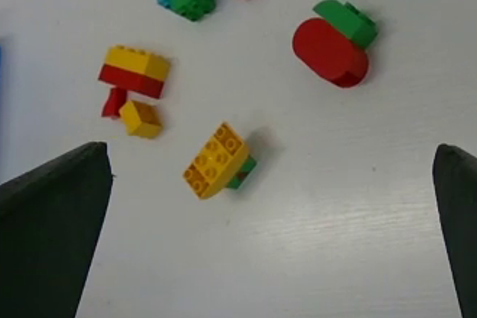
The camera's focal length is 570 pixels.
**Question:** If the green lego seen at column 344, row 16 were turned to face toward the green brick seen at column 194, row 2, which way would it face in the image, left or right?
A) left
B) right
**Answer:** A)

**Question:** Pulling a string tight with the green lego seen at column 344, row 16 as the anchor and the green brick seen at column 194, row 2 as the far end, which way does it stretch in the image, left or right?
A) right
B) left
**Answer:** B)

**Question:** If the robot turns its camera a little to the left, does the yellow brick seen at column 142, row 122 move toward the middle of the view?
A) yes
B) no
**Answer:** A)

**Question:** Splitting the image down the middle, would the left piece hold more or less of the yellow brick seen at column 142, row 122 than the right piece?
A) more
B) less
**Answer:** A)

